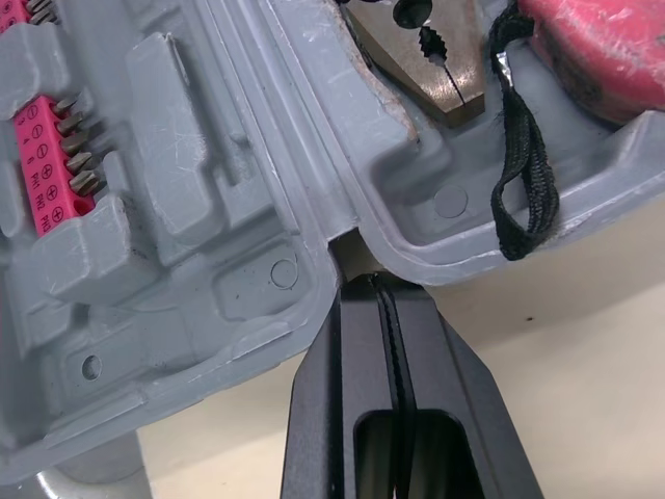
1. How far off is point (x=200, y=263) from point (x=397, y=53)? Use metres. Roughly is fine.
0.08
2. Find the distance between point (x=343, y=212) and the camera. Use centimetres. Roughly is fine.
9
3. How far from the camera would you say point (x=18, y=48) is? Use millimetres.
134
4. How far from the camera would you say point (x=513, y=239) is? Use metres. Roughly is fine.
0.07
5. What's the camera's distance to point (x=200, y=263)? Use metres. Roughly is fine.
0.12
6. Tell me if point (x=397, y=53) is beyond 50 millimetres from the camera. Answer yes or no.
Yes
